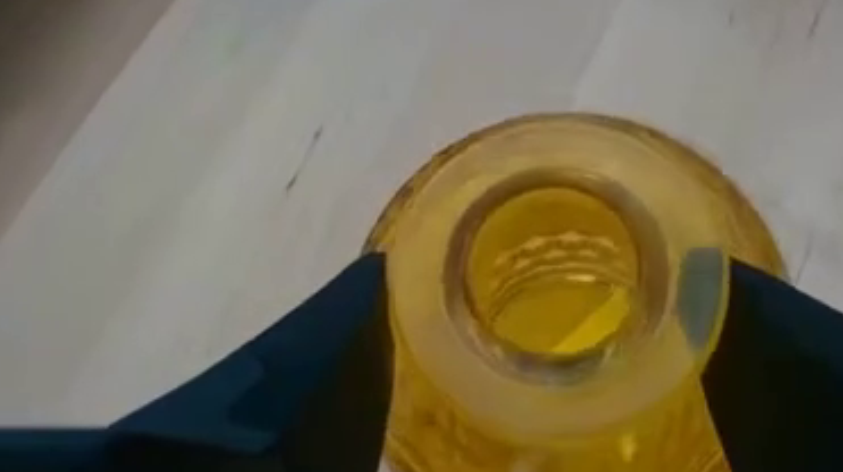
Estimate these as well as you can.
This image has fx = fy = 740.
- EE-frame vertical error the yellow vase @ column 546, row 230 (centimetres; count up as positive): 0.8
